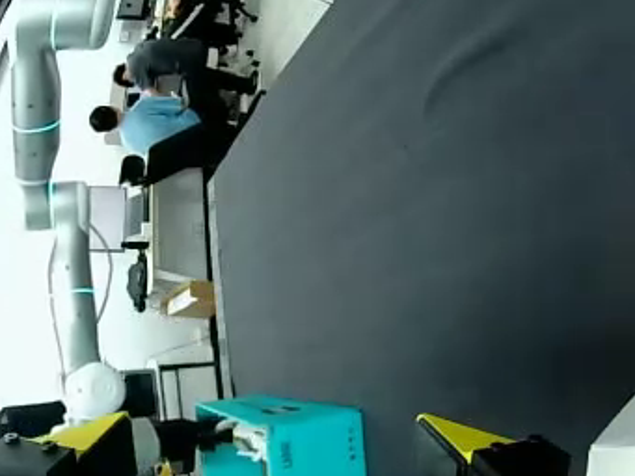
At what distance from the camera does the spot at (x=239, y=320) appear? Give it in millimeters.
982 mm
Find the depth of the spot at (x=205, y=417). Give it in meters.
0.767 m
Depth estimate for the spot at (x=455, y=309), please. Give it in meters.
0.412 m
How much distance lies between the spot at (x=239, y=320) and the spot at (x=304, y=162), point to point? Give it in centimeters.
47.3 cm
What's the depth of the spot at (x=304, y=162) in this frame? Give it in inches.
28.3 in
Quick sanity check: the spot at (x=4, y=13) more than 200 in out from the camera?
Nope
